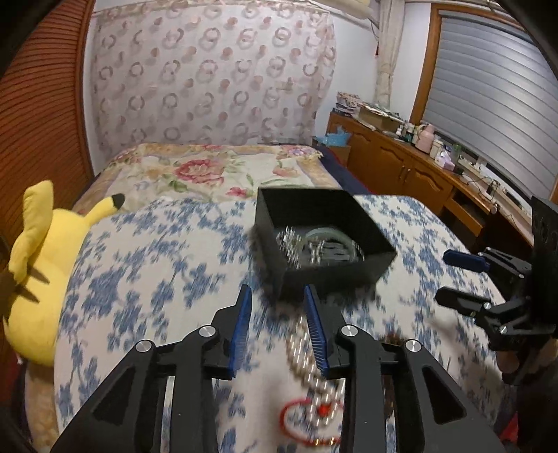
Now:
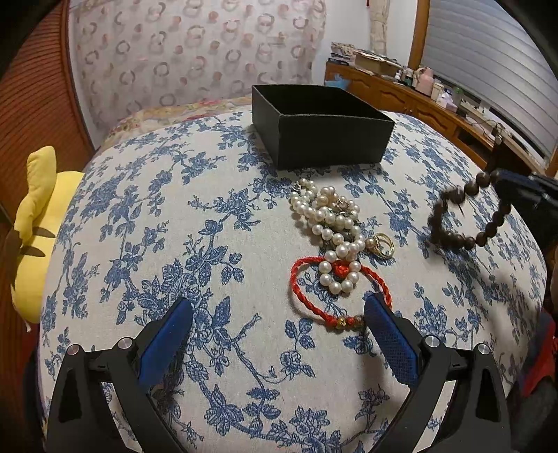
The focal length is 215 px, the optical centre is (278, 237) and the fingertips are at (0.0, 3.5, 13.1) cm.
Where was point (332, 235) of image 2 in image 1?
[320, 385]
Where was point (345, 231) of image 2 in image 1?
[331, 378]
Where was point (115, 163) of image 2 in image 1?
[113, 246]
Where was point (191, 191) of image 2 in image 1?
[195, 320]
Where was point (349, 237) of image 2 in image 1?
[334, 383]
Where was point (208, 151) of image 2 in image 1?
[208, 263]
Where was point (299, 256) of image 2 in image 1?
[290, 399]
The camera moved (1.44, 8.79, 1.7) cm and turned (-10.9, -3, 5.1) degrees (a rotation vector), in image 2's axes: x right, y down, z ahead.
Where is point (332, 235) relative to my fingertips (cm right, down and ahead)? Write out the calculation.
Match in image 1: (320, 385)
Lens distortion: too large to triangulate
Depth by eye ≈ 14.0 cm
Right of the camera = (x - centre x) * depth / focal length = (332 - 278) * 14.0 / 215 = 3.5 cm
Down from the camera = (y - centre y) * depth / focal length = (235 - 237) * 14.0 / 215 = -0.1 cm
From the fingertips = (right, down, depth) - fingertips = (3.5, -0.1, 14.0) - (0.0, 3.5, 13.1) = (3.5, -3.6, 0.9) cm
Is that point where the fingertips would close? no
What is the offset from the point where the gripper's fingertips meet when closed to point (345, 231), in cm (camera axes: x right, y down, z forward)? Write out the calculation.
Match in image 1: (331, 378)
Lens distortion: too large to triangulate
Depth by eye ≈ 14.7 cm
Right of the camera = (x - centre x) * depth / focal length = (345 - 278) * 14.7 / 215 = 4.6 cm
Down from the camera = (y - centre y) * depth / focal length = (231 - 237) * 14.7 / 215 = -0.4 cm
From the fingertips = (right, down, depth) - fingertips = (4.6, -0.4, 14.7) - (0.0, 3.5, 13.1) = (4.6, -3.9, 1.6) cm
Is that point where the fingertips would close? no
